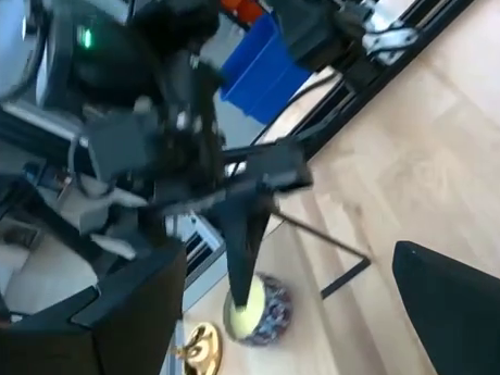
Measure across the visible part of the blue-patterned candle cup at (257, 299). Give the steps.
Physical span ≈ 6.0 cm
Opposite edges: (257, 273), (257, 346)
Span in the image = 346 - 273 = 73 px
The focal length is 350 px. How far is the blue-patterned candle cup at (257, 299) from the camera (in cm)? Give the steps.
Depth = focal length * physical span / span in the image = 350 * 6.0 / 73 = 28.8 cm
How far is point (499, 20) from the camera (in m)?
0.42
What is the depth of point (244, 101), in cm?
222.5
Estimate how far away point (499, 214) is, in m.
0.34
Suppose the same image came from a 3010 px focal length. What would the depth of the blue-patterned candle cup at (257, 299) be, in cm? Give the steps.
Depth = focal length * physical span / span in the image = 3010 * 6.0 / 73 = 247.4 cm
